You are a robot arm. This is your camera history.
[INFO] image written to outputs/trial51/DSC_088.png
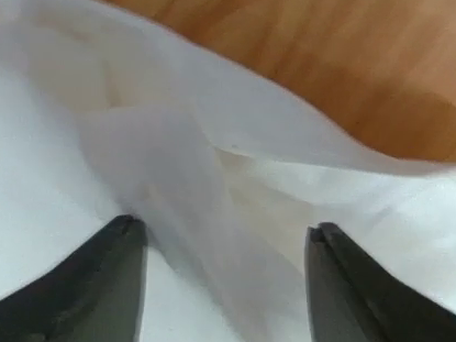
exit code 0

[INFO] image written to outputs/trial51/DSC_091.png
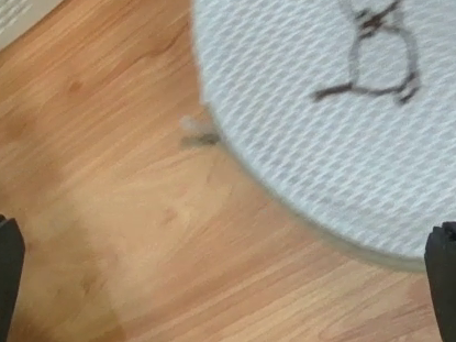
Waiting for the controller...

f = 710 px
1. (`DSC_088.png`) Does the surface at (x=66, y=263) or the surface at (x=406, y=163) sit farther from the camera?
the surface at (x=406, y=163)
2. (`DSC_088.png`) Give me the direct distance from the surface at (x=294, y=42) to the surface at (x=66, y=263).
about 4.0 inches
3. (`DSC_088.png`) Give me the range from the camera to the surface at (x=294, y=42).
about 7.6 inches
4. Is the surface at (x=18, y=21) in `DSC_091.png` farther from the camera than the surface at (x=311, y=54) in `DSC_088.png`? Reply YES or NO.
YES
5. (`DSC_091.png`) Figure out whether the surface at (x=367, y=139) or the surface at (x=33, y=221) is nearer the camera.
the surface at (x=367, y=139)
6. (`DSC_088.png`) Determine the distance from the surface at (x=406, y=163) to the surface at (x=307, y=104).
about 1.2 inches
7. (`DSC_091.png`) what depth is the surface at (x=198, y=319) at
about 15.8 inches
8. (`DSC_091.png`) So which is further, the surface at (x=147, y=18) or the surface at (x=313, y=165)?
the surface at (x=147, y=18)
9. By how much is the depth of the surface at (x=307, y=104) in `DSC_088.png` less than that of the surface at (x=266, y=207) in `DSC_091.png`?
7.4 inches
